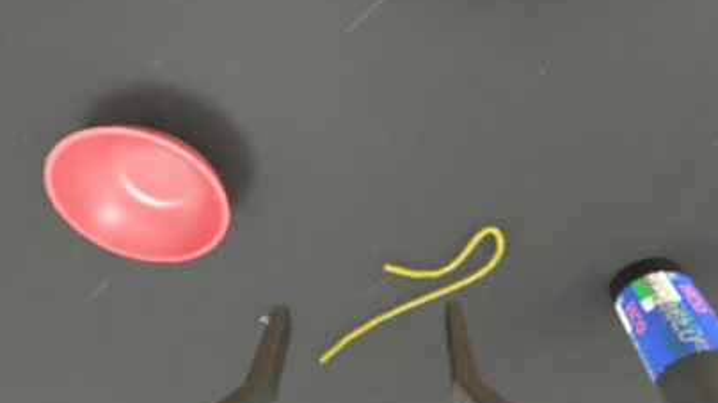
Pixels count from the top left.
The spot at pixel column 628, row 13 and the bottle seen at column 694, row 363: which is further from the camera?

the bottle seen at column 694, row 363

Which one is closer up, the spot at pixel column 612, row 0 or the bowl seen at column 137, row 192?

the spot at pixel column 612, row 0

From the camera, how far is the spot at pixel column 678, row 286 in centimetres?

28.8 centimeters

Estimate the distance between the camera and the spot at pixel column 406, row 173. [centimetres]

27.7 centimeters

Is the spot at pixel column 438, row 201 more in the foreground than the spot at pixel column 15, row 373? Return a boolean.

true

How far away does the spot at pixel column 445, row 66 sit from the point where this was shot in centimetres?

23.2 centimeters

How far is the spot at pixel column 15, row 373 away from the bowl seen at column 137, row 192 in centimetres?

26.4 centimeters

